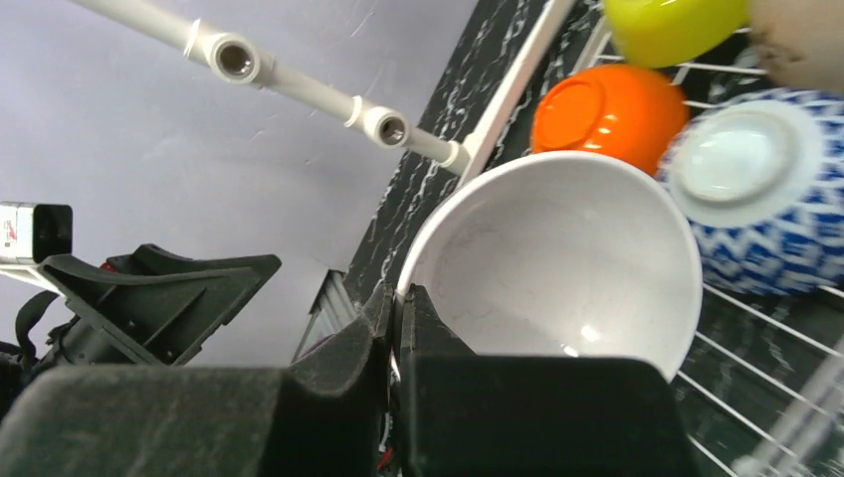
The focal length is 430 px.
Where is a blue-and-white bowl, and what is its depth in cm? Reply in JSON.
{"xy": [751, 168], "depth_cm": 20.0}
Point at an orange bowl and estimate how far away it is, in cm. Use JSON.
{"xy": [613, 113], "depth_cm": 28.2}
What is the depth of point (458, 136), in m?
0.58
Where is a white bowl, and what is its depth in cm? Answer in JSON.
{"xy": [554, 258], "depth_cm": 17.3}
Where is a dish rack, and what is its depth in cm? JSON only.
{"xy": [757, 388], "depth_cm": 25.8}
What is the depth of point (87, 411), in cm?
3.1
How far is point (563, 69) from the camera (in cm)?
46.1
